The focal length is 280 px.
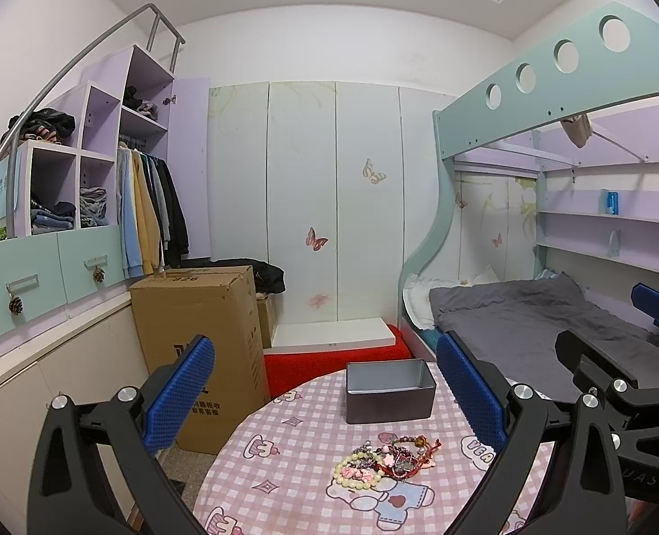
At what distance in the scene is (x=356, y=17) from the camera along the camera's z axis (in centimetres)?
131.6

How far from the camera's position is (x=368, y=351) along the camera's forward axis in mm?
1340

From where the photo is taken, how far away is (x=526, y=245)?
1.66m

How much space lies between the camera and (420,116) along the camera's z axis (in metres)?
1.47

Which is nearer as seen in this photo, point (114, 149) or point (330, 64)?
point (114, 149)

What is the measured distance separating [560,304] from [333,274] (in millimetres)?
1359

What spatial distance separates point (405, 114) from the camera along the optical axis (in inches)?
57.64

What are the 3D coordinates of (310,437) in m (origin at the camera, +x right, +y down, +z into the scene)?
(-0.028, 0.263, 0.371)

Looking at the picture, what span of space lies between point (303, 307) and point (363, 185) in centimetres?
79.7

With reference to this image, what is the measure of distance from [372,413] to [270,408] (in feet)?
0.58

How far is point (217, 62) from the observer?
1304 millimetres

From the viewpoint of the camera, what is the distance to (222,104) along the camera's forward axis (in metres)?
1.36

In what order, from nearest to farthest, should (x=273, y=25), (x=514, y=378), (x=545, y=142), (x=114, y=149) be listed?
(x=514, y=378) → (x=114, y=149) → (x=273, y=25) → (x=545, y=142)

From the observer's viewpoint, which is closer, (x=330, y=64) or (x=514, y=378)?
(x=514, y=378)

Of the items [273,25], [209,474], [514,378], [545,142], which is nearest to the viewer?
[209,474]

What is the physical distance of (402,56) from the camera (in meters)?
1.40

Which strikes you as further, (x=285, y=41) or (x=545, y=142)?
(x=545, y=142)

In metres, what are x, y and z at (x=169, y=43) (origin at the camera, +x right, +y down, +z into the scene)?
(-1.100, -1.526, 1.192)

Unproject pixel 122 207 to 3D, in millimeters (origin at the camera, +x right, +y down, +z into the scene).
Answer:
(-864, -240, 909)

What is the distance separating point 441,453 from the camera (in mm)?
310

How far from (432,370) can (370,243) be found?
1124mm

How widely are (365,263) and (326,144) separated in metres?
0.72

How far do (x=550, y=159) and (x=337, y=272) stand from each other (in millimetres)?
1476
